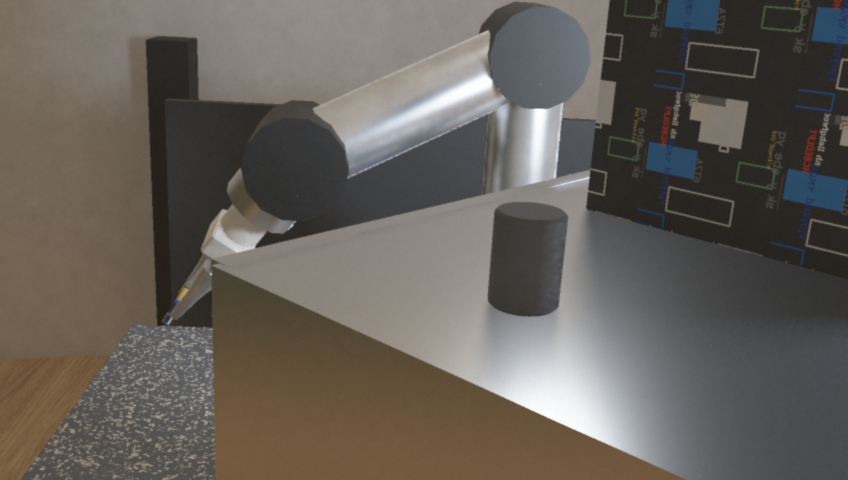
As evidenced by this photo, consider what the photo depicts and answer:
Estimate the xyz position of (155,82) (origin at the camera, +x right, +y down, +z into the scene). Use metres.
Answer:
(-0.843, -0.495, 2.763)

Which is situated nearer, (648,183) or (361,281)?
(361,281)

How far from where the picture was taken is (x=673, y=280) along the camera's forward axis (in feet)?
1.156

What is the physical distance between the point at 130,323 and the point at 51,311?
0.272 metres

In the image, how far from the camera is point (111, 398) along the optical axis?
3.322 ft

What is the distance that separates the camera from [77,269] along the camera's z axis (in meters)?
3.115

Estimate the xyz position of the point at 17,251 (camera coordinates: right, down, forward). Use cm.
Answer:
(-141.0, 4.0, 305.1)

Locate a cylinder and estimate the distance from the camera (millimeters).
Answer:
[527,258], 300 millimeters

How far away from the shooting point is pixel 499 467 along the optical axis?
255mm

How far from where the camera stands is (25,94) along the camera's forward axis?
2.903 m

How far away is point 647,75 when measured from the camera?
1.351ft

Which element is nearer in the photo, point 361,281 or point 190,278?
point 361,281

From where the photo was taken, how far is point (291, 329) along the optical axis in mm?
312

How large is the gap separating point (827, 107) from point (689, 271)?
0.087m

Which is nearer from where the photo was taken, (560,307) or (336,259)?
(560,307)

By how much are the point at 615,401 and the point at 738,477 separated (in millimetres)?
43

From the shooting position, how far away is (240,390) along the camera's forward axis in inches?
13.48

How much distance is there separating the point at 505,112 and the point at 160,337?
0.577m
